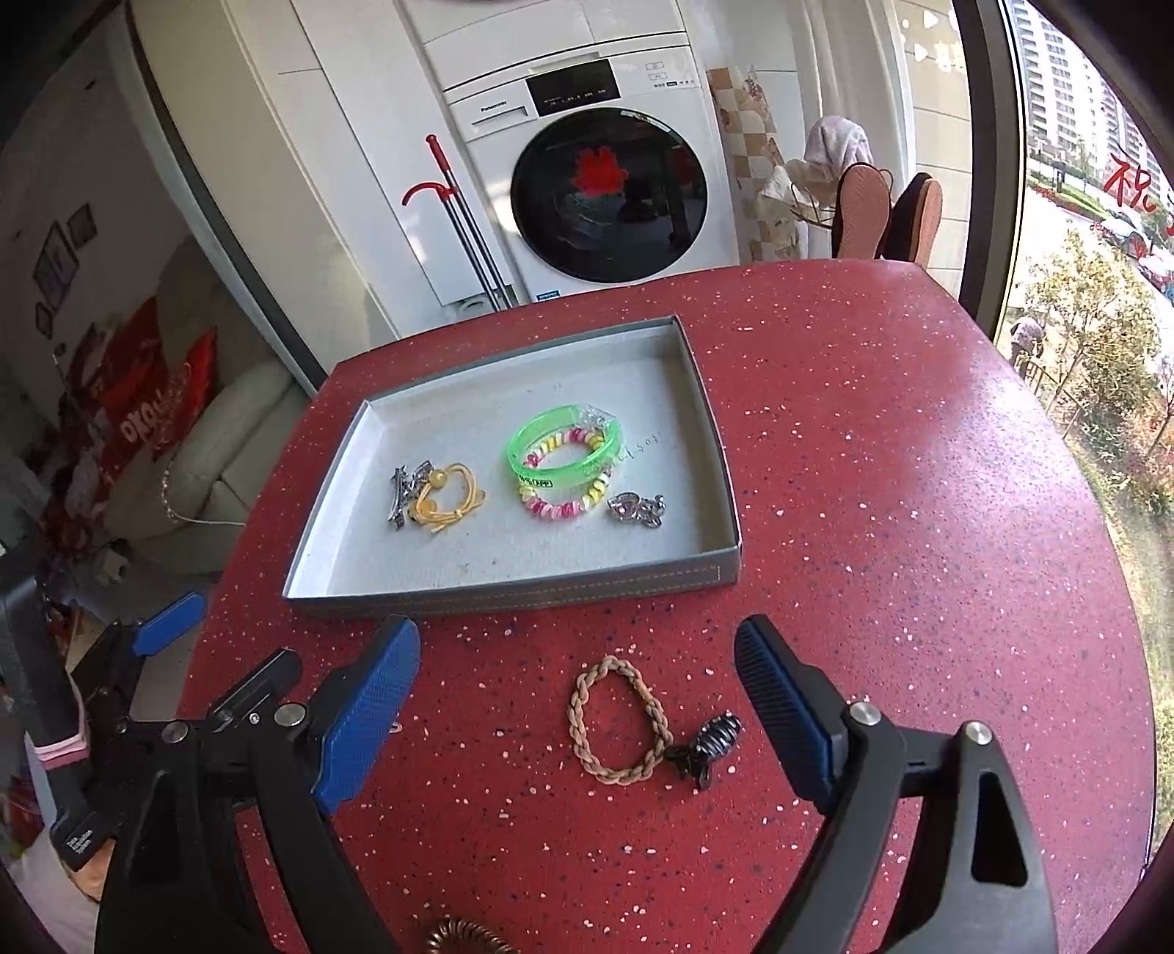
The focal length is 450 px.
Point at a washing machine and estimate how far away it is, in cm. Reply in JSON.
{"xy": [596, 153], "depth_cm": 84.2}
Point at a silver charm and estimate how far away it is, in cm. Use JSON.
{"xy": [629, 508], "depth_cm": 25.8}
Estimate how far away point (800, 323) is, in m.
0.333
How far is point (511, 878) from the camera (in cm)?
15.6
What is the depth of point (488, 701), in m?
0.219
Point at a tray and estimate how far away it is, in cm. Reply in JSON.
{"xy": [503, 558], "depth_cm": 26.9}
